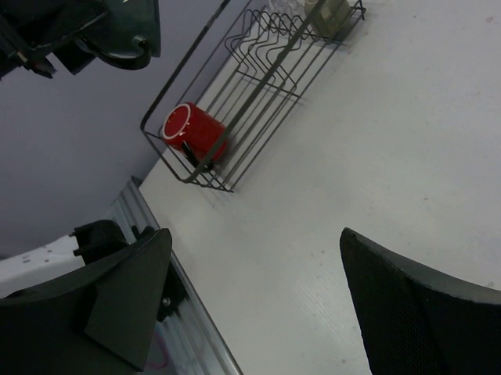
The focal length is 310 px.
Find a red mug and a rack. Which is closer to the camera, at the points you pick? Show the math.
Red mug: at (190, 130), depth ≈ 50.2 cm
Rack: at (275, 39), depth ≈ 62.5 cm
Compare the depths: 50.2 < 62.5
Closer to the camera: red mug
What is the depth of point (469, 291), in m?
0.074
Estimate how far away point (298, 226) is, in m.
0.424
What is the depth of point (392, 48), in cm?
44.0
